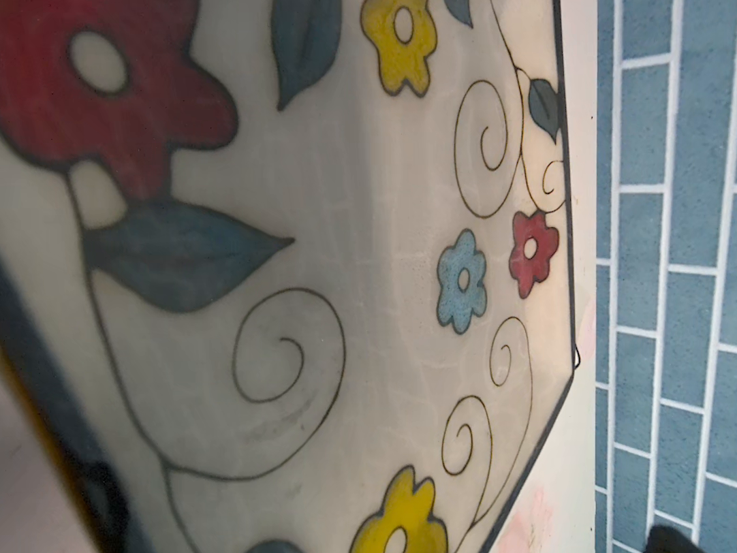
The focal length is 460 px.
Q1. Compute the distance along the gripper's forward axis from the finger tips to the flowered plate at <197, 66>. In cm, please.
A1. ~4.1 cm

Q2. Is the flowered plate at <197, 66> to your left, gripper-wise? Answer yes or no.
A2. Yes

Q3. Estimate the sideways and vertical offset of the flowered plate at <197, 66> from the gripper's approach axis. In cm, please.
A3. Left 4.7 cm / up 8.1 cm

